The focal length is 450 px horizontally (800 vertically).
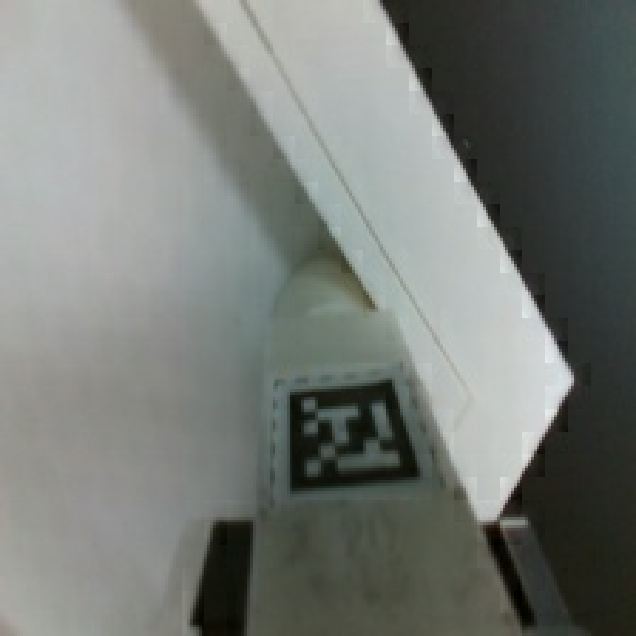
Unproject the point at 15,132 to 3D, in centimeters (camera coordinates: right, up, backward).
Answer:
(-8.1, 2.7, -11.8)

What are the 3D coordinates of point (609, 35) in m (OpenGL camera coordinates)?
(0.084, 0.046, -0.132)

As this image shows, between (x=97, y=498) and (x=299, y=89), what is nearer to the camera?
(x=299, y=89)

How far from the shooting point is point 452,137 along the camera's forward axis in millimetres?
133

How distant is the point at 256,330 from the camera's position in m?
0.134

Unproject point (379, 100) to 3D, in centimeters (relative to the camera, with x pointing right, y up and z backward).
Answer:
(1.3, 2.7, -10.0)

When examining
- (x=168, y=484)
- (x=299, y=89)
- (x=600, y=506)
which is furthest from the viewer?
(x=600, y=506)

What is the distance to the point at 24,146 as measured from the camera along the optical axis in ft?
0.389

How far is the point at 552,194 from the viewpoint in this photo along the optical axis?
5.46 inches

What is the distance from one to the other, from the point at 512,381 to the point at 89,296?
11.6 centimetres

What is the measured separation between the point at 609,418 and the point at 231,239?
131 mm

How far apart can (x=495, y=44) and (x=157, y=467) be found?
123 mm

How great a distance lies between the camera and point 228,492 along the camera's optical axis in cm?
14.2

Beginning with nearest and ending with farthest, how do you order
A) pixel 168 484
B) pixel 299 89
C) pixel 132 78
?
pixel 299 89
pixel 132 78
pixel 168 484

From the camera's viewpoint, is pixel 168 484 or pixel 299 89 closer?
pixel 299 89

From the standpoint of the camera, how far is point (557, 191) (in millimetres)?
139

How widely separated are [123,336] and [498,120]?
0.115m

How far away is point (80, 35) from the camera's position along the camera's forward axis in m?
0.116

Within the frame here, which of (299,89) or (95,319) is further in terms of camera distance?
(95,319)

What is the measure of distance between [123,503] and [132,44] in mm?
77

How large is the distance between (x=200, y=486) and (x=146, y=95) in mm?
67

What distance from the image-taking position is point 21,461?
0.438 feet

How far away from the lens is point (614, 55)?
0.133m
